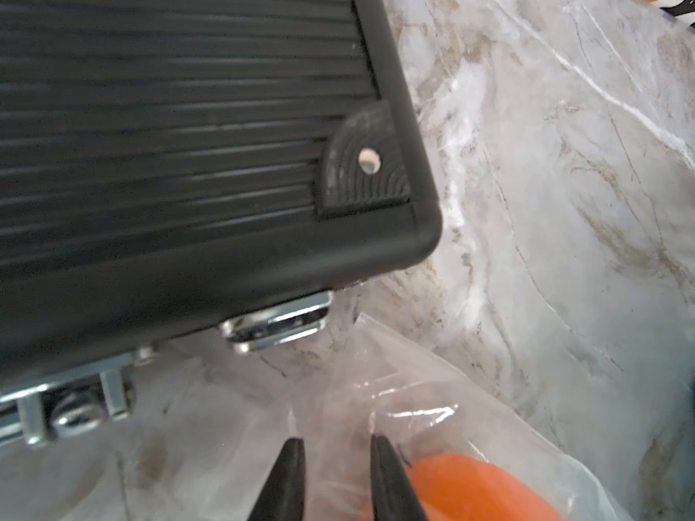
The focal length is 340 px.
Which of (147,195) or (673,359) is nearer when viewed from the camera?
(147,195)

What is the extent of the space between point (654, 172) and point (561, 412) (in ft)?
0.618

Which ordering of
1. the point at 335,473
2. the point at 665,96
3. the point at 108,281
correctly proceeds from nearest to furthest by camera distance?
the point at 108,281 → the point at 335,473 → the point at 665,96

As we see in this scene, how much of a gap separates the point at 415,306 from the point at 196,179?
11.1cm

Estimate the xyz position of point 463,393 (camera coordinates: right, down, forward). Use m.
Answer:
(0.053, 0.057, 0.157)

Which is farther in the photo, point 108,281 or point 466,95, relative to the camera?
point 466,95

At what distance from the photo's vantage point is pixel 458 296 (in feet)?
0.543

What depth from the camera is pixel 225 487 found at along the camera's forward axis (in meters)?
0.115

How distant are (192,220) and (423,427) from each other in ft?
0.413

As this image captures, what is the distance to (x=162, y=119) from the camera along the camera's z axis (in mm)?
71

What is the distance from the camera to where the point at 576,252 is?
20.4 cm

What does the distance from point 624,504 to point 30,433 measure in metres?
0.261

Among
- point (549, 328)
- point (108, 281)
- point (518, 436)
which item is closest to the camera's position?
point (108, 281)

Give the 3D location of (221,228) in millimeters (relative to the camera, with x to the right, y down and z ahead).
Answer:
(-27, -6, 71)

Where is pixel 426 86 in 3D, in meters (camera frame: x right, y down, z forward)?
(0.041, -0.086, 0.180)

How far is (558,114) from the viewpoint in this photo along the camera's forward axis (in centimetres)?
21.9

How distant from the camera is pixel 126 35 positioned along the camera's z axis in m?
0.071

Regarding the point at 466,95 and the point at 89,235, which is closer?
the point at 89,235

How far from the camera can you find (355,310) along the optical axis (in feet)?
0.471

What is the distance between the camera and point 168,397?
0.370 ft

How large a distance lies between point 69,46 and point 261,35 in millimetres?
40

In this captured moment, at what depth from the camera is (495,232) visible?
18.2 cm

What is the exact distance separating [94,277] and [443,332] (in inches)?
5.38
